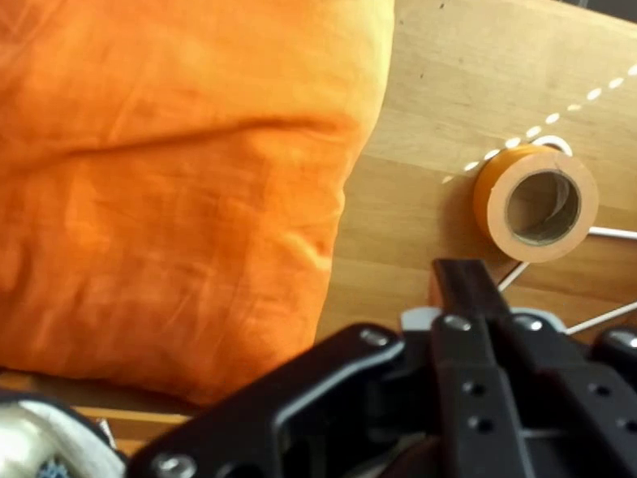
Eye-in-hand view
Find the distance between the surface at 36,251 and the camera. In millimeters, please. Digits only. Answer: 341
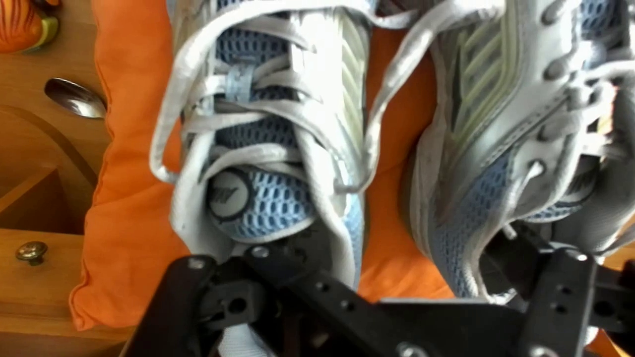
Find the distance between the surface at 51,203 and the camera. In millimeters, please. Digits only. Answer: 462
